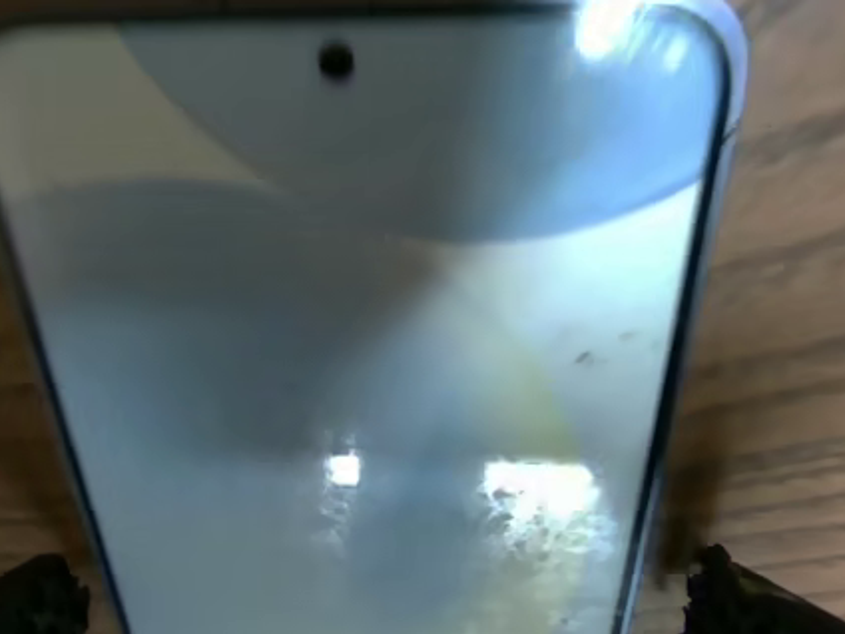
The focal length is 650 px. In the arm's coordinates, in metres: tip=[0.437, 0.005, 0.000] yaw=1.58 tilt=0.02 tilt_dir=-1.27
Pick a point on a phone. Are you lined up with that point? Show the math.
Phone: at (355, 216)
Where the gripper would land: (383, 588)
Gap right in the picture ≈ -0.003 m
Gap up in the picture ≈ 0.056 m
Picture right, in the arm's axes = (cos(yaw), sin(yaw)) = (cos(1.58), sin(1.58)) = (-0.009, 1.000)
Picture up, in the arm's axes = (-sin(yaw), cos(yaw)) = (-1.000, -0.009)
Move = gap right * picture right + gap up * picture up = -0.003 * (-0.009, 1.000) + 0.056 * (-1.000, -0.009) = (-0.056, -0.004) m
New position = tip + move = (0.437, 0.005) + (-0.056, -0.004) = (0.381, 0.001) m
Distance to move = sqrt((-0.056)^2 + (-0.004)^2) = 0.056 m
Lined up (within 0.02 m)? 0.056 >= 0.02, so no
